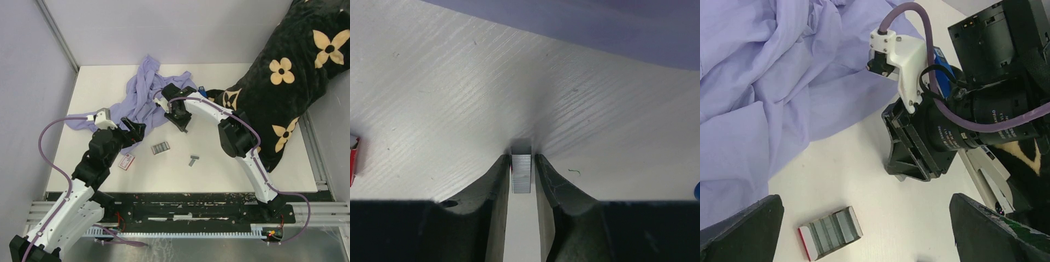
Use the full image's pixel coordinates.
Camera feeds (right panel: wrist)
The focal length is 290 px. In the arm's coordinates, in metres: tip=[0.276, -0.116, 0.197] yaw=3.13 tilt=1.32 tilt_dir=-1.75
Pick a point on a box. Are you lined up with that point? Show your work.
Box: pixel (807, 245)
Spot straight below the gripper: (764, 242)
Error right in the image ≈ 0.042 m
Error up in the image ≈ -0.003 m
Image right, in the arm's axes = (cos(yaw), sin(yaw)) = (cos(3.13), sin(3.13)) = (-1.000, 0.012)
Image up, in the arm's axes = (-sin(yaw), cos(yaw)) = (-0.012, -1.000)
Move = error right · image right + error up · image up = 0.042 · (-1.000, 0.012) + (-0.003) · (-0.012, -1.000) = (-0.042, 0.004) m
Target = tip + move = (0.276, -0.116) + (-0.042, 0.004) = (0.234, -0.112) m
Distance to move = √((-0.042)² + 0.004²) = 0.042 m
Lined up (within 0.02 m)? 0.042 ≥ 0.02, so no
